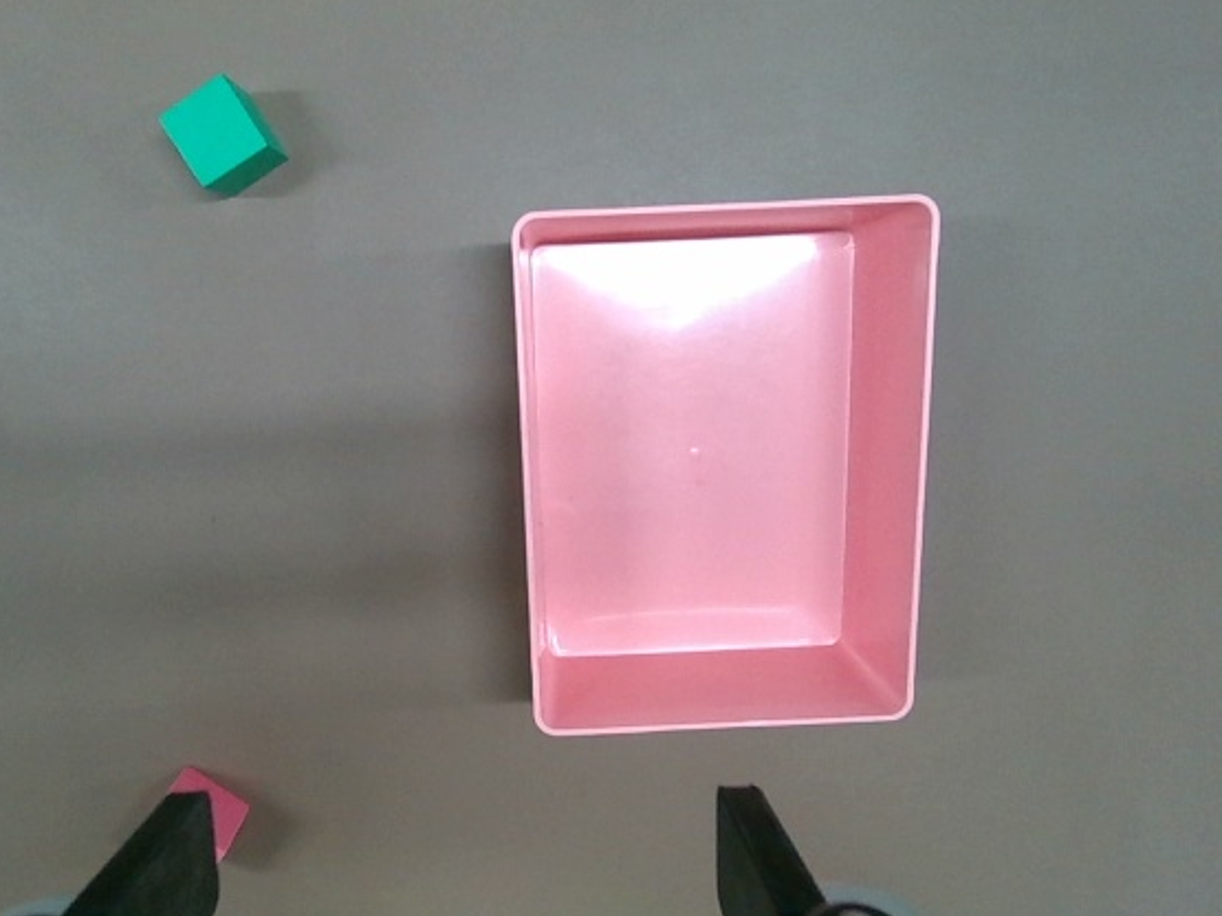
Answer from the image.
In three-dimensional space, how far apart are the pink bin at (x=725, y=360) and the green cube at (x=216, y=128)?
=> The distance is about 35.8 cm.
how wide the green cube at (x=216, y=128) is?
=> Best guess: 5.5 cm.
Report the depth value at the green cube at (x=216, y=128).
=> Around 51.1 cm.
